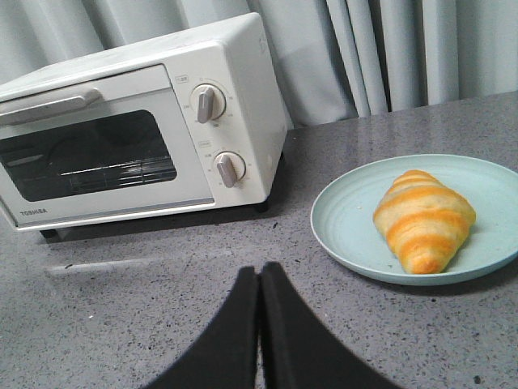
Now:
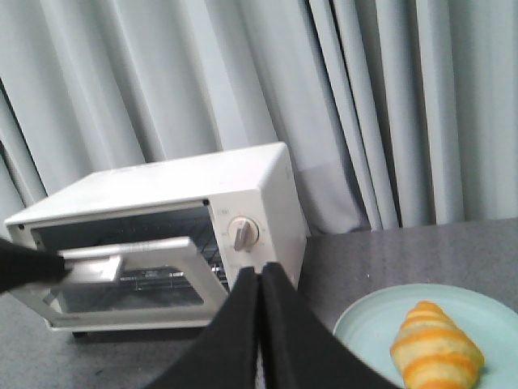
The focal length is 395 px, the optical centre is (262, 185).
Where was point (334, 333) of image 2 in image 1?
[314, 208]
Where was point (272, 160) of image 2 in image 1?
[240, 24]
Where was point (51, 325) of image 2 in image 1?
[16, 225]
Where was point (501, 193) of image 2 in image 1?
[500, 65]
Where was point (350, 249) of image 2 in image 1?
[334, 136]
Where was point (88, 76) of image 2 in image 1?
out of view
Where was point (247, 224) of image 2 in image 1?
[210, 90]
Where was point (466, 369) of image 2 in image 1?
[456, 224]
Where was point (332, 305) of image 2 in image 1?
[314, 188]
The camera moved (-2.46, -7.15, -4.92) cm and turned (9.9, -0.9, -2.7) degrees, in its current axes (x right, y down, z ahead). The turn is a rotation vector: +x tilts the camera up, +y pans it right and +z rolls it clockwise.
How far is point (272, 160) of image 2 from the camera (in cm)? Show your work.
Same point in image 1: (240, 24)
Lens distortion: small
Corrected for the turn = (240, 24) rotated by (-9.9, 0.9, 2.7) degrees = (253, 98)
Disparity in y = 98 - 160 = -62 px
Pixels from centre = 98 - 185 = -87 px
Depth = (focal length * move down - pixels from centre * move ahead) / disparity = (395 * (-7.15) - (-87) * (-4.92)) / (-62) = (-2824.25 - 428.04) / (-62) = -3252.29 / (-62) = 52.5 cm
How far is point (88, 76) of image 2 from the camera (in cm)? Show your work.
Same point in image 1: out of view, so can't triangulate
Depth by eye ~ 75.2 cm
